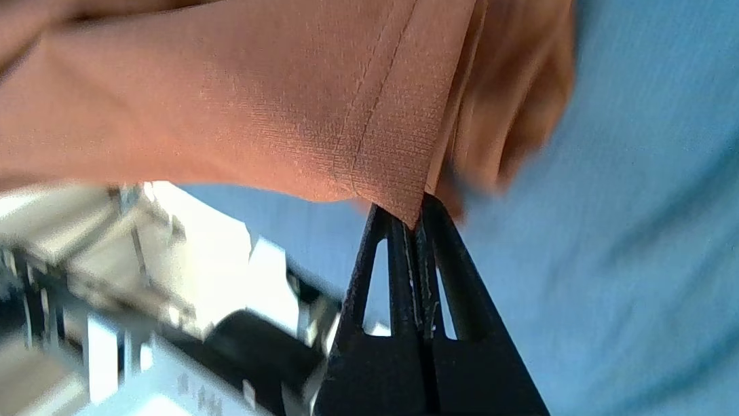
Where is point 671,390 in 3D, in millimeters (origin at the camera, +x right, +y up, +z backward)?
(151, -91, -215)

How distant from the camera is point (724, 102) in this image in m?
0.152

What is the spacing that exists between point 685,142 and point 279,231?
0.229 meters

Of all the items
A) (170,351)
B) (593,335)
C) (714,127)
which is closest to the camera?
(714,127)

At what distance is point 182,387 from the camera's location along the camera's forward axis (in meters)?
0.506

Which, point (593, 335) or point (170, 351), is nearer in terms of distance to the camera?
point (593, 335)

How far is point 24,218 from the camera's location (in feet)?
3.728

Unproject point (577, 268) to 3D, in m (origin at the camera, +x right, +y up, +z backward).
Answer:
(0.099, -0.029, -0.208)

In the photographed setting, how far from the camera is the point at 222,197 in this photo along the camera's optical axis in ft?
1.022

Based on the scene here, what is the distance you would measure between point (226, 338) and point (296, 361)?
101 millimetres

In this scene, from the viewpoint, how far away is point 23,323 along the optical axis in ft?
1.931

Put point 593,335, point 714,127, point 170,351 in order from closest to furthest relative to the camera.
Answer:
point 714,127
point 593,335
point 170,351

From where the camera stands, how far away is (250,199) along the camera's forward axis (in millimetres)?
298

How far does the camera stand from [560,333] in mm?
232

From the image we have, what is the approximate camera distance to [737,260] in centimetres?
17.0

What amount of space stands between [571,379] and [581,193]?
11.9 cm

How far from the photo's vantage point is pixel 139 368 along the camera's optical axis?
0.541 m

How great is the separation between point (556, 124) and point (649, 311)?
99mm

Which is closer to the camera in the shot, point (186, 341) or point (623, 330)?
point (623, 330)

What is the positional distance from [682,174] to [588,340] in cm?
10.0

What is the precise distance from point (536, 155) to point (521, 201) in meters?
0.024

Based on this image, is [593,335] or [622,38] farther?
[593,335]

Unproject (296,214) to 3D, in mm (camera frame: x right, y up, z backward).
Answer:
(-47, -4, -283)
